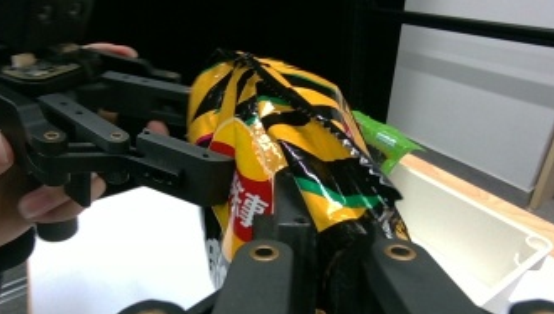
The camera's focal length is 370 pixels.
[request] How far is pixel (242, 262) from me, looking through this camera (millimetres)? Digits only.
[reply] 66
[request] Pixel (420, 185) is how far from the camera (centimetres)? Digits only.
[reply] 40.2
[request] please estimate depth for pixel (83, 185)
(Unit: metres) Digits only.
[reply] 0.171
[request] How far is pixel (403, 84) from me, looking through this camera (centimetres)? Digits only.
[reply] 173.8
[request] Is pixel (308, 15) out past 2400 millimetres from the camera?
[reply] No.
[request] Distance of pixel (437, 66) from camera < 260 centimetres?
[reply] Yes.
